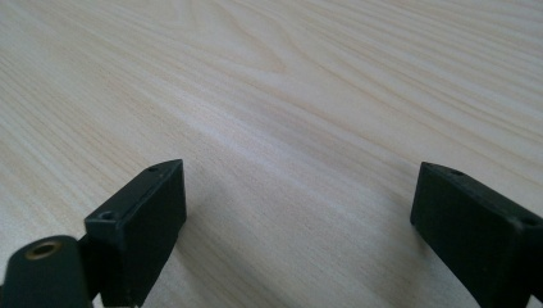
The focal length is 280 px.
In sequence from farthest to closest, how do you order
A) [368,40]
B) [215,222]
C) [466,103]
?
[368,40]
[466,103]
[215,222]

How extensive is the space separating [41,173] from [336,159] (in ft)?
0.41

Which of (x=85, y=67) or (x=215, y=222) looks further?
(x=85, y=67)

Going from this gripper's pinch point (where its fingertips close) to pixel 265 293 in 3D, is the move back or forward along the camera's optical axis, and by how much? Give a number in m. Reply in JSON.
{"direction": "back", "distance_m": 0.019}

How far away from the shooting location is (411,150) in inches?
4.64

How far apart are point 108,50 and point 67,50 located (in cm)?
2.3

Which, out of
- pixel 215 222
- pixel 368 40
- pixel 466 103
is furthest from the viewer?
pixel 368 40

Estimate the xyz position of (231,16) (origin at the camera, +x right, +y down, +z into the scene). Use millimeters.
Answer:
(-23, -81, 161)

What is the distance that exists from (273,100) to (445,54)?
0.09m

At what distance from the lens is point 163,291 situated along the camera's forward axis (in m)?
0.09

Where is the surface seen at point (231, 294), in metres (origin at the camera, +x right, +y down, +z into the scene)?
(-0.013, 0.047, 0.093)

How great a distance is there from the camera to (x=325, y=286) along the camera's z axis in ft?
0.31

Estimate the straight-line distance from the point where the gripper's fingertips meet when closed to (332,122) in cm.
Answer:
3.2

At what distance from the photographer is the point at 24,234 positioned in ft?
0.34

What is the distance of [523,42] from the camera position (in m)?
0.15

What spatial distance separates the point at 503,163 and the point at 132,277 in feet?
0.46

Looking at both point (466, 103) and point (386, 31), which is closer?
point (466, 103)

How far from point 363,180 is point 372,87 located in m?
0.05

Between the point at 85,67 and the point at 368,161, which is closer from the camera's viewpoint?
the point at 368,161

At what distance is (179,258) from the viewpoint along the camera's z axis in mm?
99

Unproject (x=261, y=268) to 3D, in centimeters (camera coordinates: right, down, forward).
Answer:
(-0.3, 4.0, 9.7)

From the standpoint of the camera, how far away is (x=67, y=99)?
5.28 inches

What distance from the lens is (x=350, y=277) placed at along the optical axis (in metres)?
0.10

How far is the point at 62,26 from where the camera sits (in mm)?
159

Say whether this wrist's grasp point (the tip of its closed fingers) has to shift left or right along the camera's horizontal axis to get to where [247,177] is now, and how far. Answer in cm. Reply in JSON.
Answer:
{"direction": "left", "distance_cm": 1.8}

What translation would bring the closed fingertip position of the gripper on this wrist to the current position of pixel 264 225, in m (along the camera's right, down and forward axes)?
(-0.011, 0.018, -0.008)

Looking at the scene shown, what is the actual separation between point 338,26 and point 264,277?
13.5 centimetres
